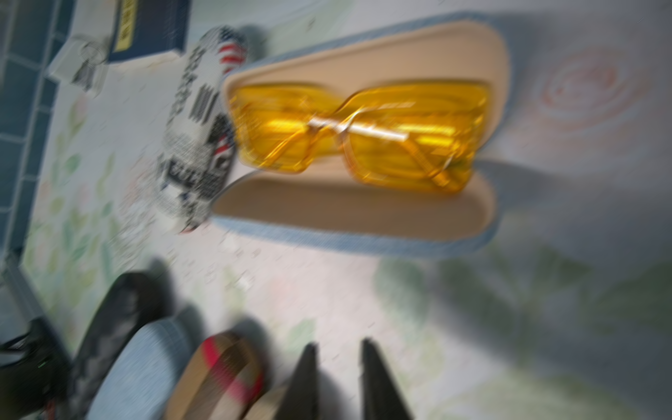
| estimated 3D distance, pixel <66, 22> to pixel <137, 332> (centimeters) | 55 |
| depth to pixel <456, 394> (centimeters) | 13 |
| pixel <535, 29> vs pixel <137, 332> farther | pixel <137, 332> |
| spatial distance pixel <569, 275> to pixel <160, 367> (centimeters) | 28 |
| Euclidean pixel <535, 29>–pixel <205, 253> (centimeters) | 27 |
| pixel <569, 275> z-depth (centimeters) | 11 |
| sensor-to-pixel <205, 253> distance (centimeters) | 22 |
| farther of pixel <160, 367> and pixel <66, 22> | pixel <66, 22> |
